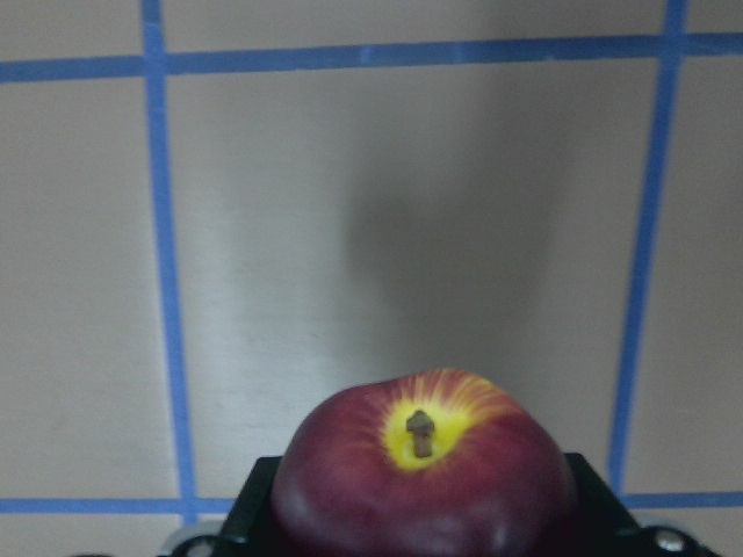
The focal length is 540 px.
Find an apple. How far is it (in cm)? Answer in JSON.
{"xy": [426, 463], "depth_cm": 12.8}
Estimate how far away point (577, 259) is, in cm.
27.0
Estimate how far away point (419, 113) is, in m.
0.255
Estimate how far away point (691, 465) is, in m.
0.296
